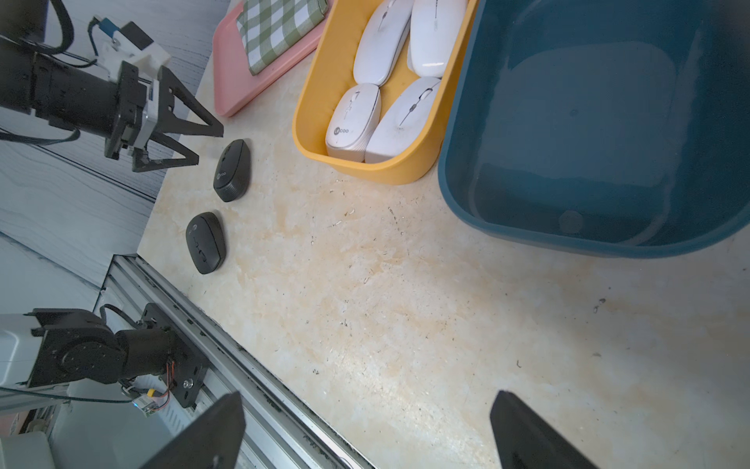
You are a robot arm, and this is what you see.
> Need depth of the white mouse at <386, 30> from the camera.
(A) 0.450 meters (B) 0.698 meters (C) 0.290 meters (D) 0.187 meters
(C)
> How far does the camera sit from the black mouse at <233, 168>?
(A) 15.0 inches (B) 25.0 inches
(A)
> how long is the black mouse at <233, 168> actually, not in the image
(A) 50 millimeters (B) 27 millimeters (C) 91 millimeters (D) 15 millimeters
(C)
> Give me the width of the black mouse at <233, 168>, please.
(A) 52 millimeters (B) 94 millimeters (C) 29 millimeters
(A)
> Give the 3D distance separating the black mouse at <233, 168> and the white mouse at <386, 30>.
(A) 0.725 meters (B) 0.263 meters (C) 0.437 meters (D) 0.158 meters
(B)
